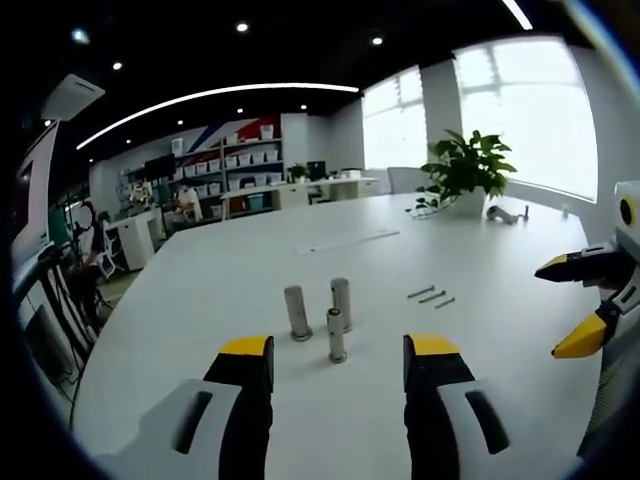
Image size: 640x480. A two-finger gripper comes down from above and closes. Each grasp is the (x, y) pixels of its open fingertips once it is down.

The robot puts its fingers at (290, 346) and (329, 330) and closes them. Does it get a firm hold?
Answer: No

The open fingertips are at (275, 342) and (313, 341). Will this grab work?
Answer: No

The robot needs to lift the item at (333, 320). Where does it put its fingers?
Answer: [[316, 337], [354, 334]]

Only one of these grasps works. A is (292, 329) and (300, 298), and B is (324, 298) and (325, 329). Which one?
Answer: A

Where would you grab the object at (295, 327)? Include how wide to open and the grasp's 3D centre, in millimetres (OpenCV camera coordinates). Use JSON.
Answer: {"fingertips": [[280, 304], [314, 322]], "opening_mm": 54, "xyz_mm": [-41, 74, 220]}

